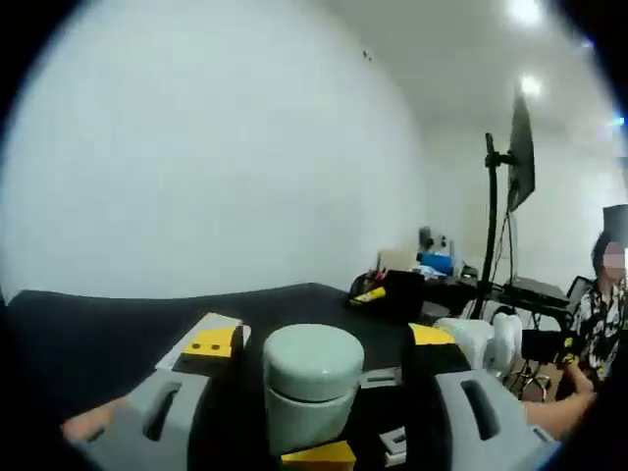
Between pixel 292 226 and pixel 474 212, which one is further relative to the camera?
pixel 474 212

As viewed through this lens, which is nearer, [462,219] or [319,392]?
[319,392]

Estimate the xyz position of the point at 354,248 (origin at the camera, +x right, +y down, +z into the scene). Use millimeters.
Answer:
(196, 73, 1107)

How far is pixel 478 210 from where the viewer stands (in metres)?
1.718

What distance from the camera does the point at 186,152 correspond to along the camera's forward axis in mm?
466

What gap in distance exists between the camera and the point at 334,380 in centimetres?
8.6

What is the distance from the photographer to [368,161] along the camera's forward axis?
3.740ft

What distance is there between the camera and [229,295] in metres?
0.594

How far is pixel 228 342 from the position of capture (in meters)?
0.079

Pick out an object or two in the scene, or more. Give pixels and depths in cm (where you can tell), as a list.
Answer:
- cluttered desk (422, 270)
- black table (98, 334)
- stand (493, 211): 58.8 cm
- seated person (599, 304)

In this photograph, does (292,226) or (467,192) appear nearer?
(292,226)

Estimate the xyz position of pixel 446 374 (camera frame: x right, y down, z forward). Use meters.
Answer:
(0.049, 0.053, 0.054)

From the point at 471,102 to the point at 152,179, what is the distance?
2618 mm

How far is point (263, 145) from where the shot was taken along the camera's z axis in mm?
654

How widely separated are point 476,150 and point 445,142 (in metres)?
0.390

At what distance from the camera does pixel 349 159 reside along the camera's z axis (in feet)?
3.311

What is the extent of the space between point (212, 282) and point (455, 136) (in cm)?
263.4

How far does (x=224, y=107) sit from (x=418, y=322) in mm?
884
